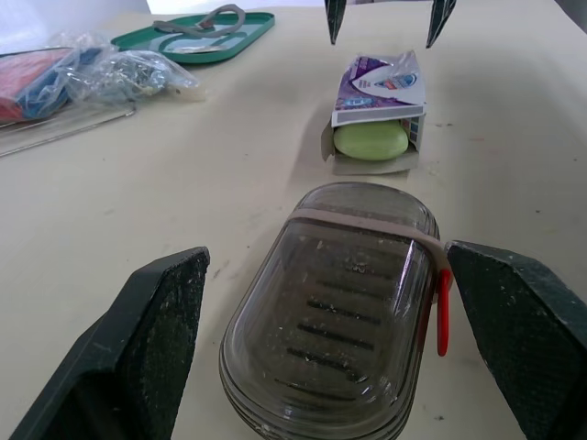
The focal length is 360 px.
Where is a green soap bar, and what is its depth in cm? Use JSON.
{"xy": [371, 141], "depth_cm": 23.1}
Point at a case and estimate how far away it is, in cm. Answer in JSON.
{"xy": [336, 307], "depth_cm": 11.8}
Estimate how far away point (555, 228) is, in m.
0.178
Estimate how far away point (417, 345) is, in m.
0.111
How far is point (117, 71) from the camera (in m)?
0.352
